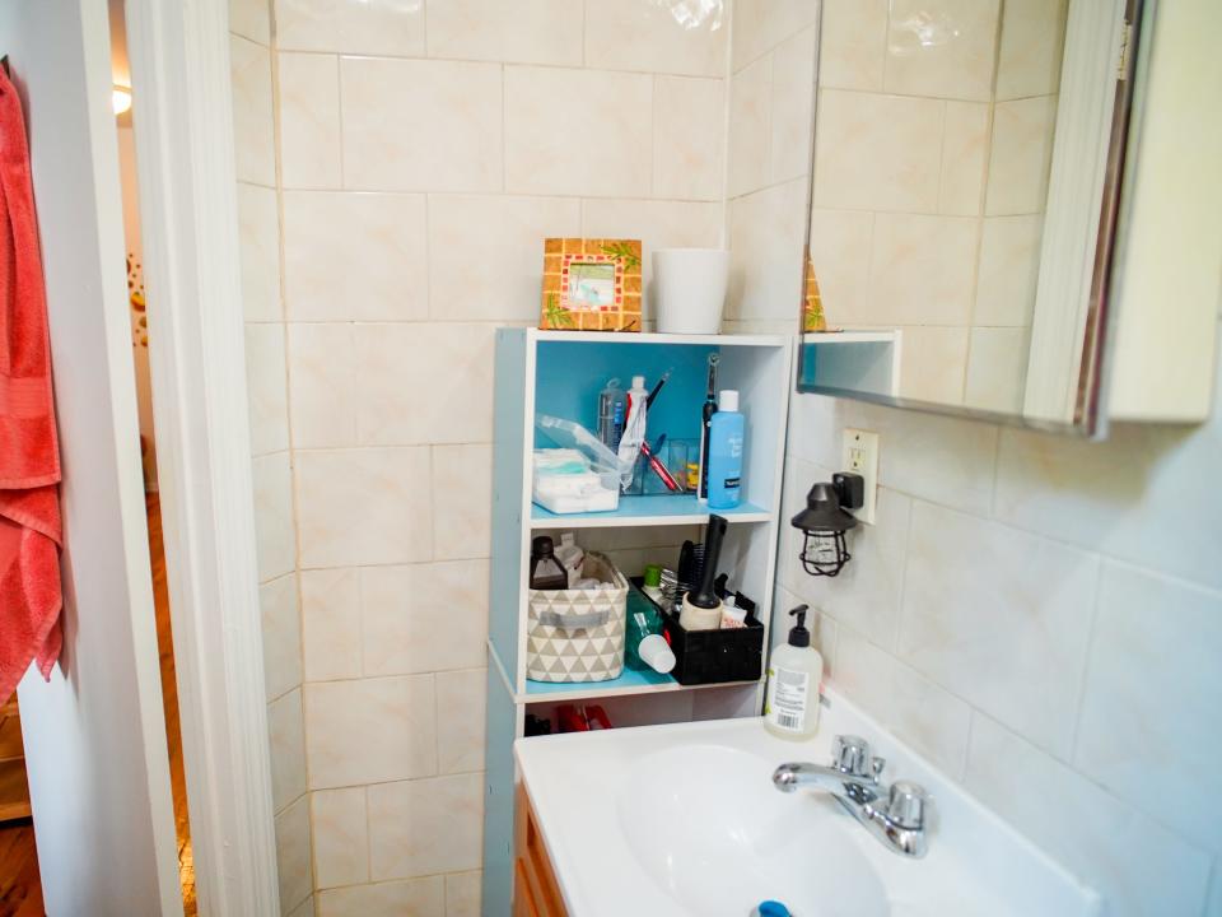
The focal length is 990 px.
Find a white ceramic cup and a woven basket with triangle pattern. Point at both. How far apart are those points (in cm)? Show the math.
White ceramic cup: at (690, 289), depth ≈ 141.0 cm
Woven basket with triangle pattern: at (578, 628), depth ≈ 140.3 cm
Offset in the image plane ≈ 50.8 cm
Depth offset = 141.0 - 140.3 = 0.7 cm
Straight-line distance = √(offset in the image plane² + depth offset²) = √(50.8² + 0.7²) = 50.8 cm
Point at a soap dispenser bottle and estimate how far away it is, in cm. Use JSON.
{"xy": [793, 684], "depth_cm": 130.2}
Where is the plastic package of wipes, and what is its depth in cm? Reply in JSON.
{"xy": [574, 470], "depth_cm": 141.7}
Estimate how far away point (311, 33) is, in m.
1.403
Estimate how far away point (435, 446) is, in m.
1.553
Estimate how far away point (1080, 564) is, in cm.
97.0
